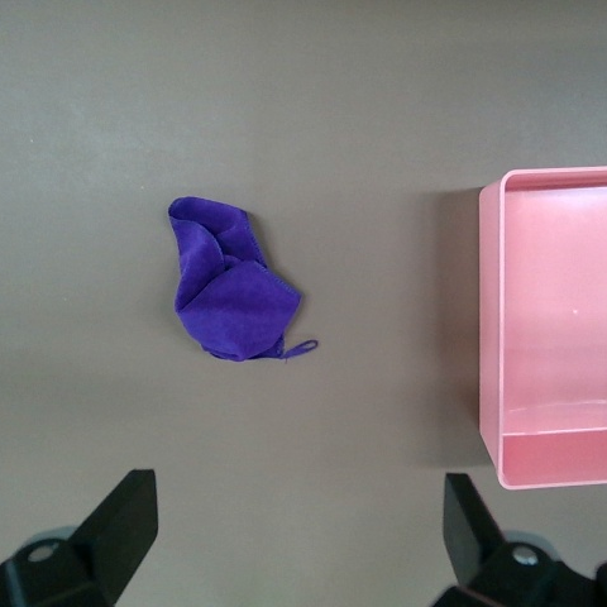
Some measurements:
**Which way do you shift the gripper sideways to widen the gap between it and the pink bin @ (487, 329)?**
left

**So in this frame, is the gripper off to the left or the right of the purple cloth @ (228, 295)?**
right

**In the camera frame, which vertical direction should the end effector take to move toward the purple cloth @ (228, 295): up or down?**
up

